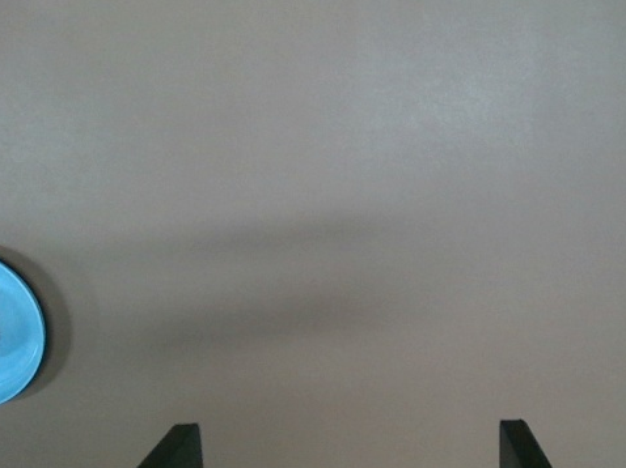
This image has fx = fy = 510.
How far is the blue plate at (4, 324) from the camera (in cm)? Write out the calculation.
Physical span: about 16.3 cm
Opposite edges: (4, 264), (4, 401)
Span in pixels = 401 - 264 = 137 px
Depth = focal length * physical span / span in pixels = 510 * 16.3 / 137 = 60.7 cm
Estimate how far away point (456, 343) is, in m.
0.61
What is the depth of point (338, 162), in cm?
56.8
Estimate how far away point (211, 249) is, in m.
0.58
